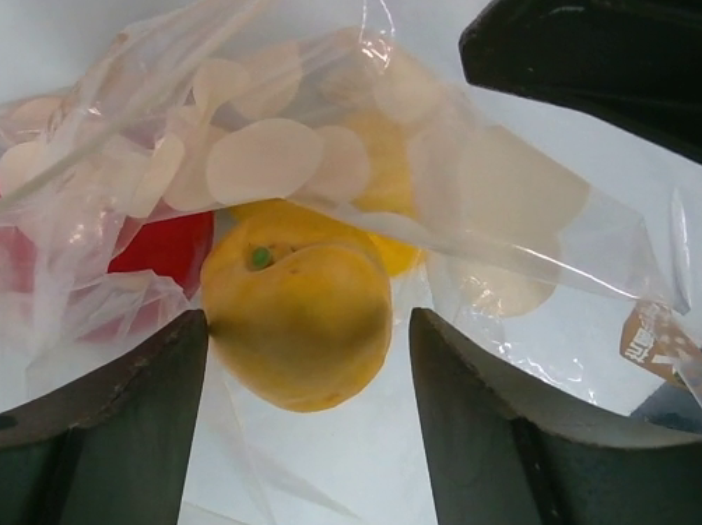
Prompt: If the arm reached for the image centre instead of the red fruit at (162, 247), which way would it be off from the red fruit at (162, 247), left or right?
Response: Right.

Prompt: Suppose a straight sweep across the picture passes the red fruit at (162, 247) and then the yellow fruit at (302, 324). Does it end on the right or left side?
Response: Right.

